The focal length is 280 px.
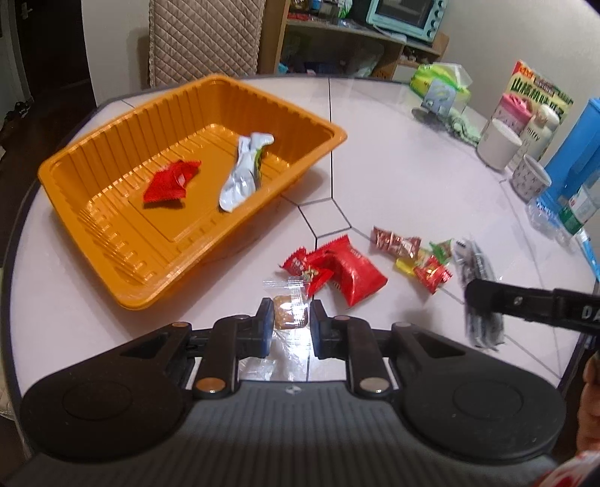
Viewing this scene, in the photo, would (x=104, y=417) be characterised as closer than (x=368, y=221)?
Yes

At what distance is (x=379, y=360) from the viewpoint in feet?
0.23

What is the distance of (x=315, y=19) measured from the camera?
810mm

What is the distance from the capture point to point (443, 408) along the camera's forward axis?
0.05m

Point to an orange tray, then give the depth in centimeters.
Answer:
(113, 240), 23.6 centimeters

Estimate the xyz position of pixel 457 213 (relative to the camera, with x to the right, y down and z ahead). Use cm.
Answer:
(23.9, -3.6, 35.8)

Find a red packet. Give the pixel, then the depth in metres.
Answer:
[169,182], 0.258 metres

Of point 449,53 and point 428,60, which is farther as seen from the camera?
point 428,60

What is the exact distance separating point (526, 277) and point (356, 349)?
0.41m

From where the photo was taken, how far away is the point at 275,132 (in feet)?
1.09

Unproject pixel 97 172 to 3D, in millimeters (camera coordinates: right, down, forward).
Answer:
(-221, -73, 253)

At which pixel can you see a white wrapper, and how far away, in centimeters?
(244,172), 28.8 centimeters

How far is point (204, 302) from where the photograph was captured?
22.6 centimetres

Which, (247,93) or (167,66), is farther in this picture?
(167,66)

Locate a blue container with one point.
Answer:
[578,150]

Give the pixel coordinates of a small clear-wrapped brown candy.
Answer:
(287, 315)

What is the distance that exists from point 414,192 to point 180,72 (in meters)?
0.97

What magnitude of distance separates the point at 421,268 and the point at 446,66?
601 millimetres

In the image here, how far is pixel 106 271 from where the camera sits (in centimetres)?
15.2

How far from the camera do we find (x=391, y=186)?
0.36 m

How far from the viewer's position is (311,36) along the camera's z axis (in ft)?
3.80

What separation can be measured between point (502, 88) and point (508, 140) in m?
0.84

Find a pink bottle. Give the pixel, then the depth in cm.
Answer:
(510, 112), 45.1 cm
